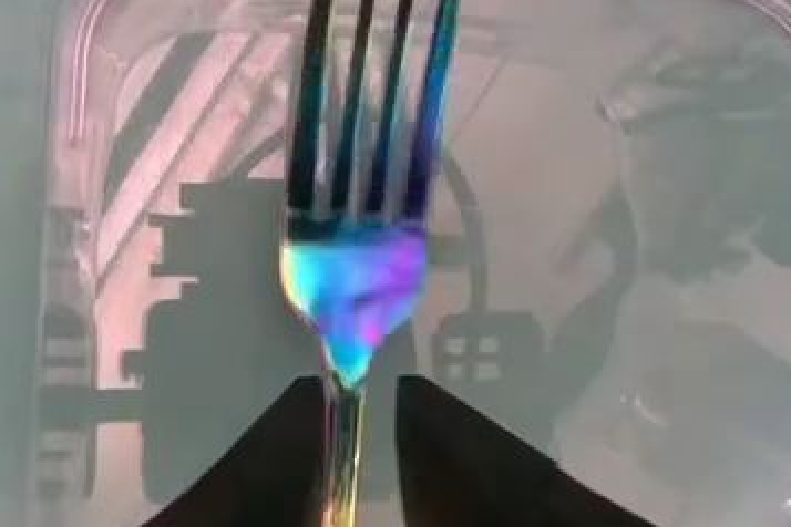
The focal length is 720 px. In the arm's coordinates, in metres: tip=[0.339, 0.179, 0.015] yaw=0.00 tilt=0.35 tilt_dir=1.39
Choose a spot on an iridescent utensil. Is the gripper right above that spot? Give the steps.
Iridescent utensil: pixel (355, 235)
Where the gripper would land: (335, 379)
Offset right in the image ≈ 0.001 m
Offset up in the image ≈ 0.026 m
Image right, in the arm's axes = (cos(yaw), sin(yaw)) = (cos(0.00), sin(0.00)) = (1.000, 0.000)
Image up, in the arm's axes = (-sin(yaw), cos(yaw)) = (0.000, 1.000)
Move = offset right × image right + offset up × image up = 0.001 × (1.000, 0.000) + 0.026 × (0.000, 1.000) = (0.001, 0.026) m
New position = tip + move = (0.339, 0.179) + (0.001, 0.026) = (0.340, 0.205) m
Distance to move = √(0.001² + 0.026²) = 0.026 m
Lined up (within 0.02 m)? 0.026 ≥ 0.02, so no
